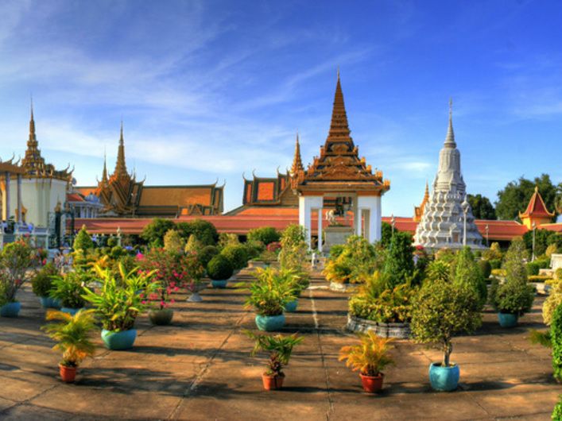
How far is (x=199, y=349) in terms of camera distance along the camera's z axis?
9.69 metres

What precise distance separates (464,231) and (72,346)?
3480 centimetres

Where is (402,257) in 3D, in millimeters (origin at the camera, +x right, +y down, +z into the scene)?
(2618, 1021, 12625)

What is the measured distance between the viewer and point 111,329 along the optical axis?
373 inches

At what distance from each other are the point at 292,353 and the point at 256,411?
10.1ft

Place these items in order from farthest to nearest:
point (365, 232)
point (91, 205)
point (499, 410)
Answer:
point (91, 205) → point (365, 232) → point (499, 410)

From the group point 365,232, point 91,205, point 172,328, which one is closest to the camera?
point 172,328

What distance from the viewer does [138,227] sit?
4157cm

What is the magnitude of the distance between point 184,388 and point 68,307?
235 inches

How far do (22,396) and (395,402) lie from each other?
4.46 m

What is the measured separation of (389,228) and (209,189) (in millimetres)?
30325

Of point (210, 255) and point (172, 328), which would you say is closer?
point (172, 328)

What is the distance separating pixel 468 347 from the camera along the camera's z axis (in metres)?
10.2

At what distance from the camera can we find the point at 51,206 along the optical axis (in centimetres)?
4897

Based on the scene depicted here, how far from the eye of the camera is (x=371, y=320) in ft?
37.2

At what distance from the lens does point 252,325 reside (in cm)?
1234

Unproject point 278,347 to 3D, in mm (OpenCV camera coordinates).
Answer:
(-34, 1751, 7406)

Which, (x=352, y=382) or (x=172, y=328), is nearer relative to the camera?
(x=352, y=382)

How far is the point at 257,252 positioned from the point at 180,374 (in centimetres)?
2345

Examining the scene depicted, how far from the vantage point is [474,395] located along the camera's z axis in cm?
723

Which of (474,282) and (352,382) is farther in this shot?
(474,282)

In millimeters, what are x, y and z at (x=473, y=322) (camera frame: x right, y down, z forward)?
(2672, 1566, 8178)

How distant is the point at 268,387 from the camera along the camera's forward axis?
24.1 ft
